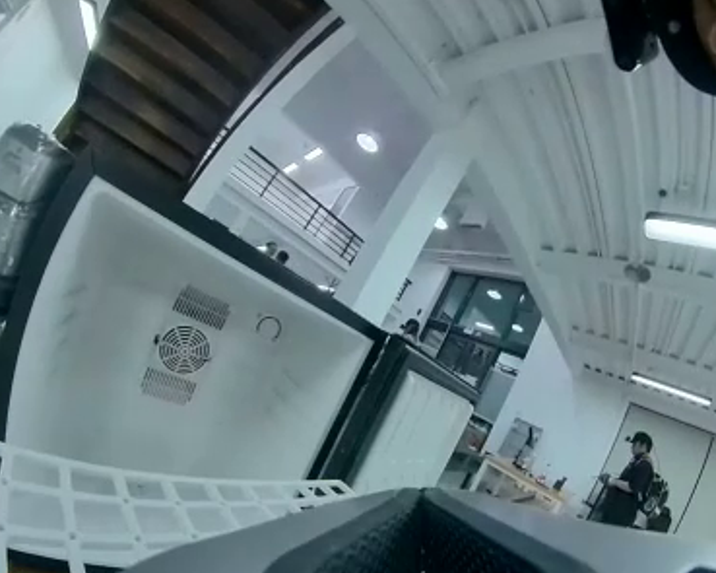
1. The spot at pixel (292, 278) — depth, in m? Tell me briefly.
Roughly 0.35 metres from the viewpoint.
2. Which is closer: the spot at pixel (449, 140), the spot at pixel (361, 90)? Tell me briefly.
The spot at pixel (449, 140), I think.
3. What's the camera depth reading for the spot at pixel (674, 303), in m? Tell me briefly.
The depth is 1.84 metres.
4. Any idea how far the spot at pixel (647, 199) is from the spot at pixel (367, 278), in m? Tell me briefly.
Just about 1.92 metres.
